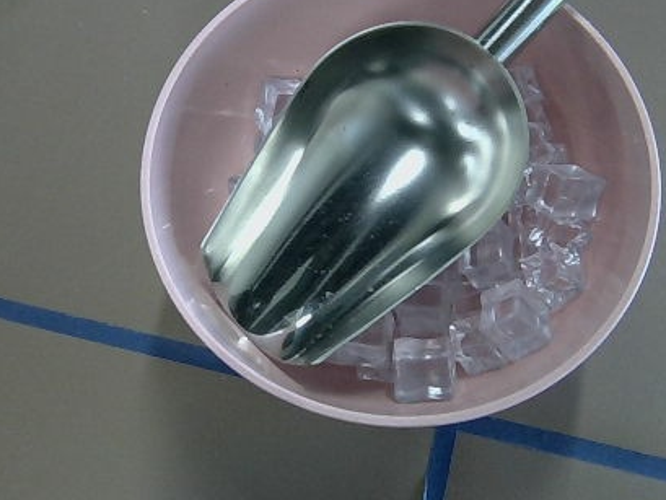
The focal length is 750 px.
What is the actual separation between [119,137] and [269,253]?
14.5 cm

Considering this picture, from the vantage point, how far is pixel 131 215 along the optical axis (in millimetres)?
389

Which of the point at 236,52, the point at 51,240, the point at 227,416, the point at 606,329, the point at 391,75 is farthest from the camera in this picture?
the point at 51,240

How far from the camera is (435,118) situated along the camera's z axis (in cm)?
29.6

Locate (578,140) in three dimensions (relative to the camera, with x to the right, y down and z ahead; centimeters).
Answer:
(10.9, -4.8, 33.3)

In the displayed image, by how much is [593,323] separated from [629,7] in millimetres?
223

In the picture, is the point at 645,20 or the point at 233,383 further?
the point at 645,20

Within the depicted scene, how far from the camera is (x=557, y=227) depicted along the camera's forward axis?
0.327m

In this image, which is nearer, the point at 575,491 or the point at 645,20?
the point at 575,491

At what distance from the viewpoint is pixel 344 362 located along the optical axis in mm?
312

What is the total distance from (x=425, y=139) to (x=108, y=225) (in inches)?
7.12

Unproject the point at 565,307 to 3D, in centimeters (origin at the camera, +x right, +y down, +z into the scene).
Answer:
(9.7, 2.4, 31.3)

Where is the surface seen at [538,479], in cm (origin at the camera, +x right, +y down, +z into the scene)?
(9.3, 10.5, 34.5)

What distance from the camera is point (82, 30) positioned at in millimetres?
425

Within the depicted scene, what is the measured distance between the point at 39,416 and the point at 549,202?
0.842ft

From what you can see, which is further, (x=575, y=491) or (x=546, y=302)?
(x=575, y=491)

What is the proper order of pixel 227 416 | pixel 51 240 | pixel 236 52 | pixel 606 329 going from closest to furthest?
pixel 606 329, pixel 236 52, pixel 227 416, pixel 51 240

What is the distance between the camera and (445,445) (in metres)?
0.350

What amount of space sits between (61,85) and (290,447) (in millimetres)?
233

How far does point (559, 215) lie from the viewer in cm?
32.8

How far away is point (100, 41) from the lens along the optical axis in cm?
42.2

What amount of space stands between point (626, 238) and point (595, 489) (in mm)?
122

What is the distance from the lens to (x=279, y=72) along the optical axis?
0.354 meters
